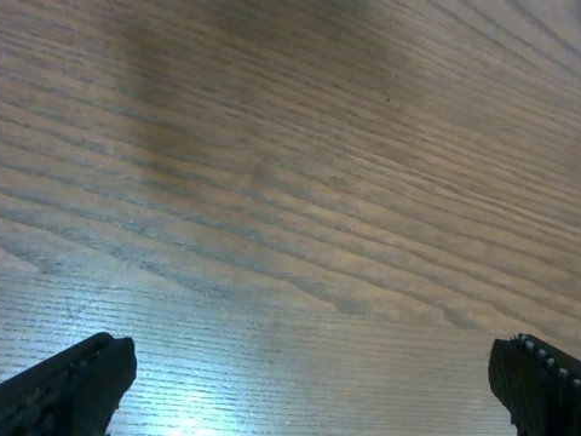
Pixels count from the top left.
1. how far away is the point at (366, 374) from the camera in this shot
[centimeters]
25.3 cm
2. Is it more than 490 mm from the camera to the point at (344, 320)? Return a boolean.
False
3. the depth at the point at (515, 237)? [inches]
10.8 in
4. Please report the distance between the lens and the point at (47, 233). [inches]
7.8 in
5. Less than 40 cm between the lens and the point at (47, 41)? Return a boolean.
True
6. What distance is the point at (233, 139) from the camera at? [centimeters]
21.6 cm
